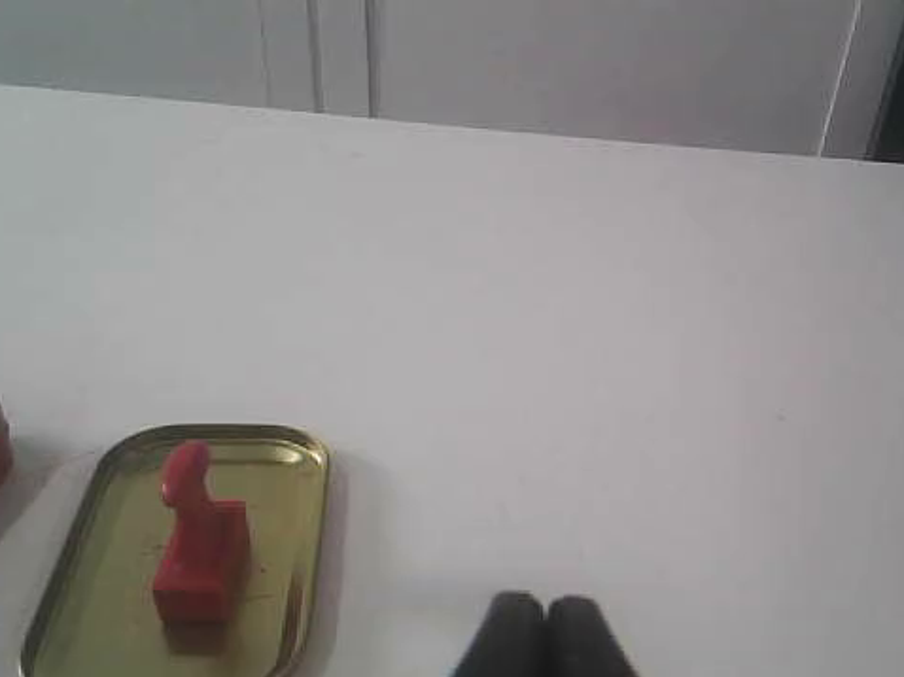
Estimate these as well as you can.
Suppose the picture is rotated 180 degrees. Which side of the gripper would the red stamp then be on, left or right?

right

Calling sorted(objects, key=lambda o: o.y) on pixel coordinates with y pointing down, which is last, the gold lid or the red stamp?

the gold lid

